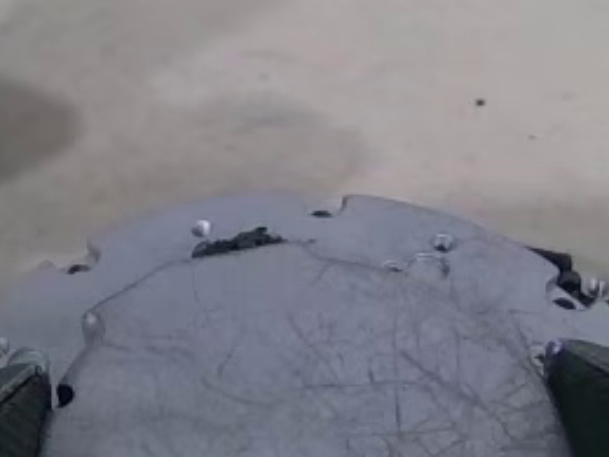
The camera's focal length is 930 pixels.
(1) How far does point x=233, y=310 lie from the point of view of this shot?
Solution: About 10.9cm.
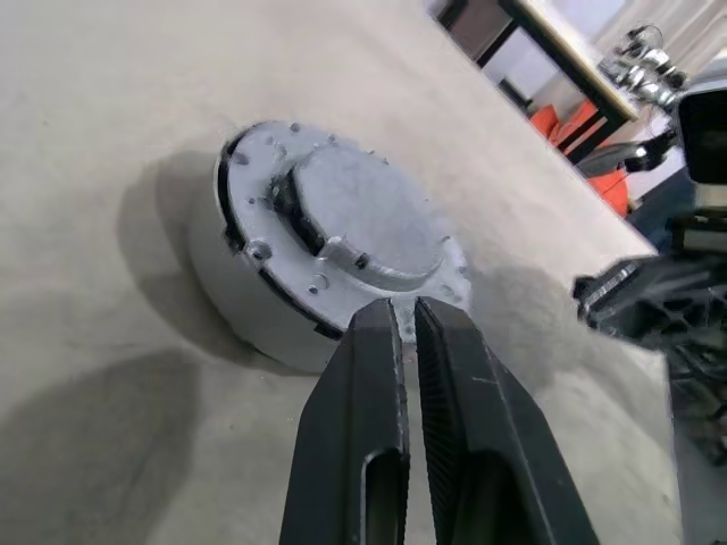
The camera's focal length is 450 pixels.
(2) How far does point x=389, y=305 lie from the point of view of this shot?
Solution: About 9.2cm.
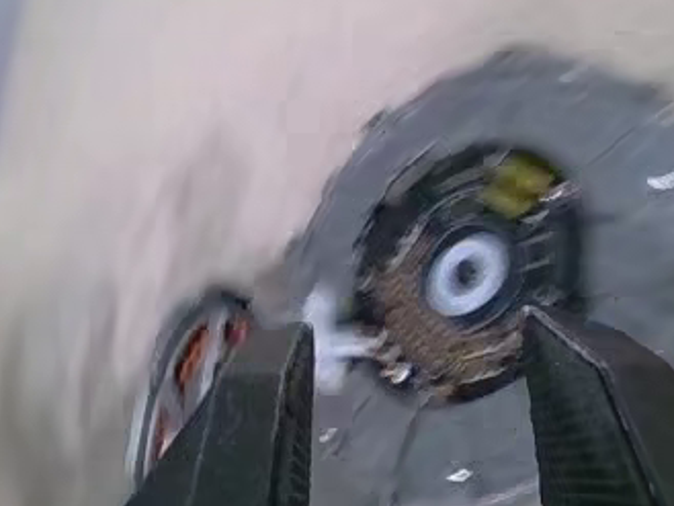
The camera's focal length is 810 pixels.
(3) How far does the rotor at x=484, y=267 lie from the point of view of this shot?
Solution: About 14.4cm.
